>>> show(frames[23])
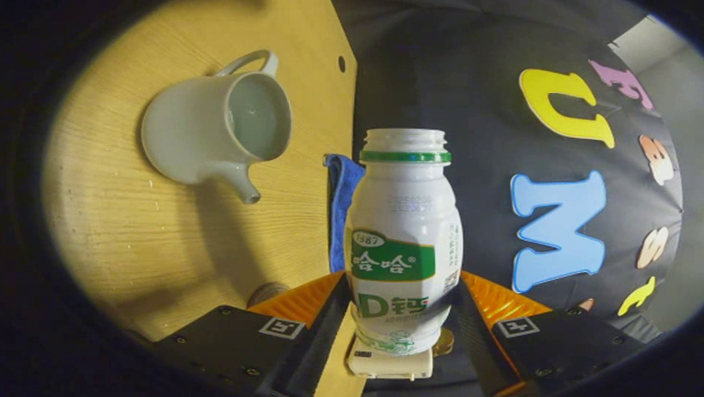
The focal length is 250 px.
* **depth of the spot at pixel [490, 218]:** 0.472 m
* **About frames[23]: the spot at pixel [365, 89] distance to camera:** 0.557 m
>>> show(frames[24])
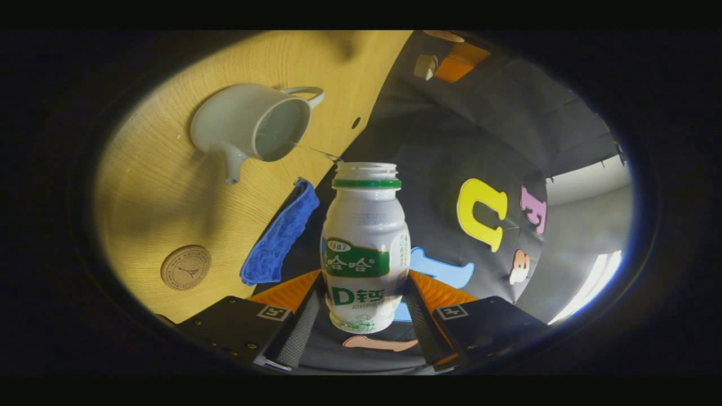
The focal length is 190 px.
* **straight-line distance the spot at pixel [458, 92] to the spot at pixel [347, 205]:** 0.873 m
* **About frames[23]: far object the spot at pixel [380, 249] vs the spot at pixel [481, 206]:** The spot at pixel [481, 206]
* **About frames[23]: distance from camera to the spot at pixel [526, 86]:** 0.382 m
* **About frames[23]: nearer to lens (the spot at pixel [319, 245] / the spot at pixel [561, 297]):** The spot at pixel [319, 245]
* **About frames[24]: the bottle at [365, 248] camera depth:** 0.097 m
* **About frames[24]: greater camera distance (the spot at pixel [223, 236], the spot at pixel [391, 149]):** The spot at pixel [391, 149]
